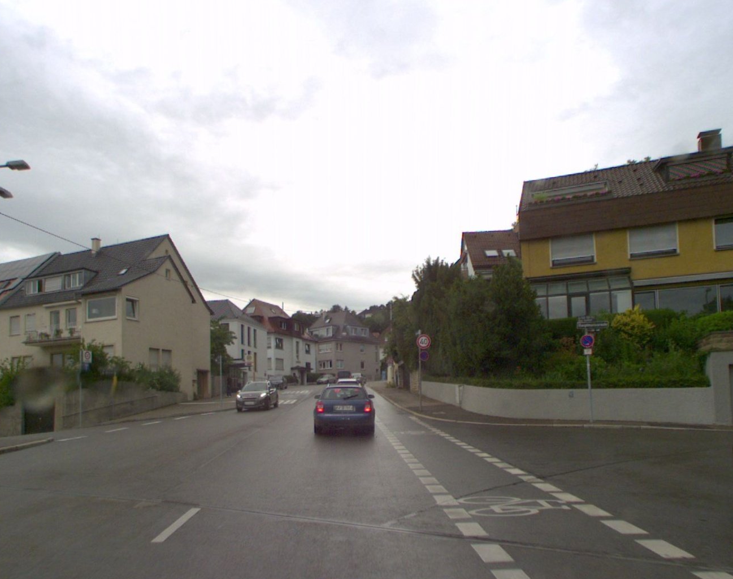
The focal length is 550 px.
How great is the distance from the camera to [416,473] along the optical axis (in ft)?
28.1

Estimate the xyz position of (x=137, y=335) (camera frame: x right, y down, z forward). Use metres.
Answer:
(-14.29, 2.86, 33.36)

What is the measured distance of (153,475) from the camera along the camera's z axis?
338 inches

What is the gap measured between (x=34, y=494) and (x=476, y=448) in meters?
8.51

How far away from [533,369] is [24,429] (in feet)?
88.3

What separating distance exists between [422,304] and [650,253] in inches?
472

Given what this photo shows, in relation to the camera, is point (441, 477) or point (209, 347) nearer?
point (441, 477)

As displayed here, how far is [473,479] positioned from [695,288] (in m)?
24.3

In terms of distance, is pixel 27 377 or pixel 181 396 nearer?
pixel 27 377

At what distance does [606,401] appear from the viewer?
19623 mm

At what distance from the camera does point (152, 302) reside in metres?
35.0

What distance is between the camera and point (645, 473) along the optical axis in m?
8.58

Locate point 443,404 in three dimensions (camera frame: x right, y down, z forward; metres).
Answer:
(3.69, 5.57, 26.40)

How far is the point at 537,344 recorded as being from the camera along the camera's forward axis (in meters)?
21.3

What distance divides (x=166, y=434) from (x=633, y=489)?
44.6 feet

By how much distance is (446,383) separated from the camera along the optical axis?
28.9m

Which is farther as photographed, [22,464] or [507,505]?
[22,464]

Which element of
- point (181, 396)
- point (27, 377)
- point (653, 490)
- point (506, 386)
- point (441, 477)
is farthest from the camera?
point (181, 396)

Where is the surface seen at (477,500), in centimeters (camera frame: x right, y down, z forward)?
(138, 261, 664)

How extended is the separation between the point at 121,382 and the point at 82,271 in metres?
12.1

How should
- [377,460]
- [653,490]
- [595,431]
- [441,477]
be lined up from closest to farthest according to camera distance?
[653,490] < [441,477] < [377,460] < [595,431]

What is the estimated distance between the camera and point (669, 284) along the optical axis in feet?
82.0

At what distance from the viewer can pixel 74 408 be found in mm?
27513
